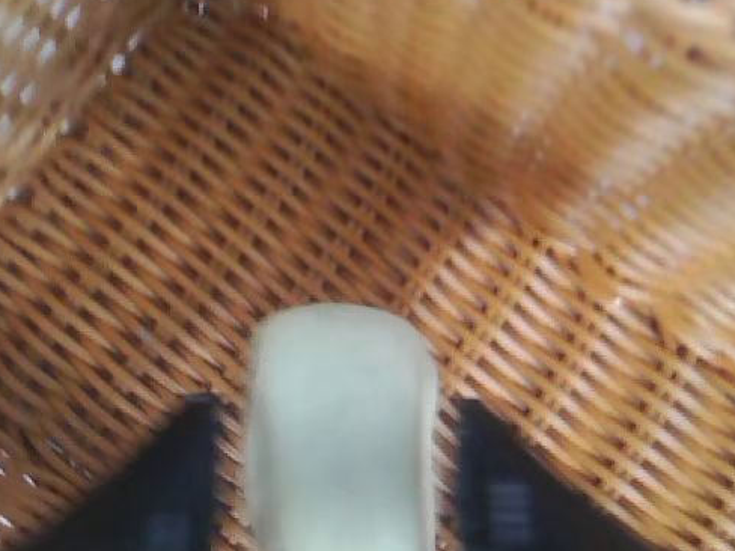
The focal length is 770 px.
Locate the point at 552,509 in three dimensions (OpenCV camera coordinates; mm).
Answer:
(21, 27, 91)

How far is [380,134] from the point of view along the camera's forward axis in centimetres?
20.8

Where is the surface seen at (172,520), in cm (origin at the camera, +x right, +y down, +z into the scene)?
(-2.7, 3.4, 10.7)

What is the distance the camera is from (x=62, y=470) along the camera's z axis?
0.19 metres

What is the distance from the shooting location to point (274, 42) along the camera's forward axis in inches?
8.23

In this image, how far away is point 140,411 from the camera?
0.19 meters

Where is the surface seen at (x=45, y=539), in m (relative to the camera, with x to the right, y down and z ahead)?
(-0.032, 0.026, 0.077)

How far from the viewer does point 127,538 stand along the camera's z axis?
8.7 centimetres

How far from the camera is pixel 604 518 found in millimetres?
87

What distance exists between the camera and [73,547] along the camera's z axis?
0.249 feet

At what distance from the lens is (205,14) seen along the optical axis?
20.9cm

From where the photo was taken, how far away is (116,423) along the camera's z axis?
0.19 metres
